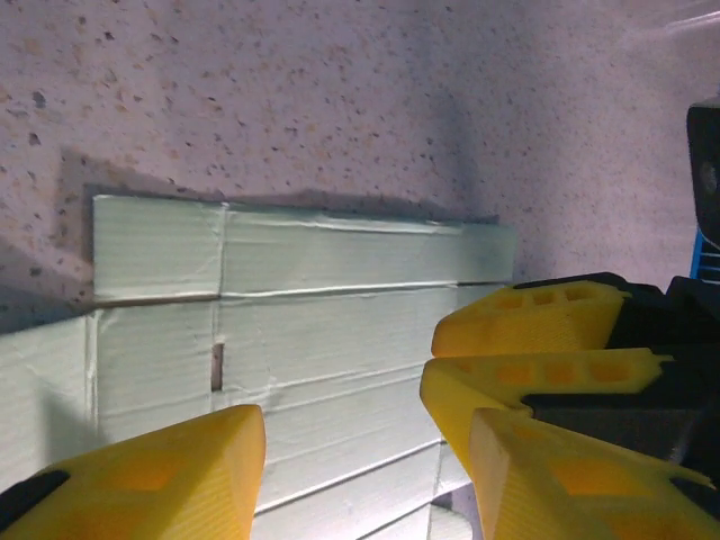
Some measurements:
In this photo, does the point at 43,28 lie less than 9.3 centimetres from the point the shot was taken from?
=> No.
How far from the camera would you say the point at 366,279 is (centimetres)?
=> Roughly 22.0 centimetres.
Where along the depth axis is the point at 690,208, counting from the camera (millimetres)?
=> Around 523 millimetres.
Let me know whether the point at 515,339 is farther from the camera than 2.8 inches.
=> Yes.
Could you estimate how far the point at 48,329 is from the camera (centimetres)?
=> Roughly 14.0 centimetres.
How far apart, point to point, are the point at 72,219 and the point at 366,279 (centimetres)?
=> It's about 12.6 centimetres.
